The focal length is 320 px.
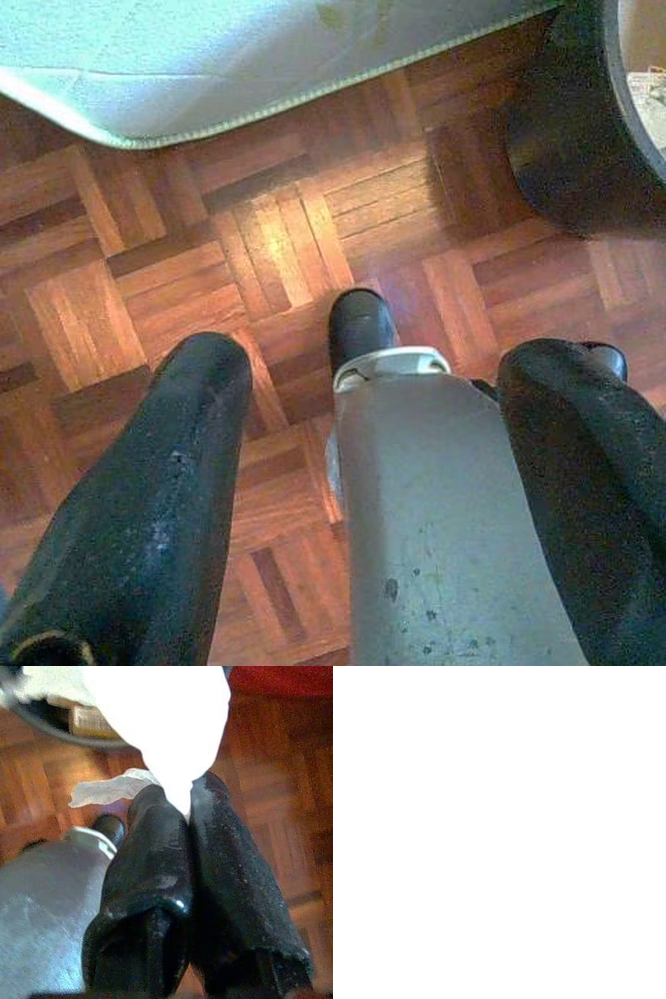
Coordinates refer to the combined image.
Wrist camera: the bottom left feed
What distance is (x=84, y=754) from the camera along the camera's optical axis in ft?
2.044

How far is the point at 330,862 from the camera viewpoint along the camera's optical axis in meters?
0.694

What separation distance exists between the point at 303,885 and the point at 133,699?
2.337 feet

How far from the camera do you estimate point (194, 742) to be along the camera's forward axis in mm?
80

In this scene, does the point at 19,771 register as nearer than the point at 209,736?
No

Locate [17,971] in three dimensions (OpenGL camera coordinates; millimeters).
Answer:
(-44, -41, -94)

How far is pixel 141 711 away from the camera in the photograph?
0.079 metres

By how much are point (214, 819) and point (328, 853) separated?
71.6 centimetres

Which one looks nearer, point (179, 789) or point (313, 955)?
point (179, 789)

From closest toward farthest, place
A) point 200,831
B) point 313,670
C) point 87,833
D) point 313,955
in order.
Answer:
point 200,831, point 87,833, point 313,670, point 313,955

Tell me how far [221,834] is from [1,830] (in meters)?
0.674

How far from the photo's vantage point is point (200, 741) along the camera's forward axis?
80mm

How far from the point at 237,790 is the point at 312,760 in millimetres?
172

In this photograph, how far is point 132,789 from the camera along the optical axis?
0.317 ft

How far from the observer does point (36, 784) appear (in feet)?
2.065

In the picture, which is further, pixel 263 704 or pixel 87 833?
pixel 263 704

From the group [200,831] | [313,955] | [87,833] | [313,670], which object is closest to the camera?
[200,831]

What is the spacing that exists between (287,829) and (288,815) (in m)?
0.031

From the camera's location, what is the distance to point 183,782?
74 mm

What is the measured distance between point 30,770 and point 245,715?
448 mm

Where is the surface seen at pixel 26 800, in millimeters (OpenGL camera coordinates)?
(-280, 66, -633)

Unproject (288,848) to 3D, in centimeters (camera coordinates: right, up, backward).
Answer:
(26.8, -3.5, -68.7)

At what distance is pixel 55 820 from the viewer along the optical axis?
643mm
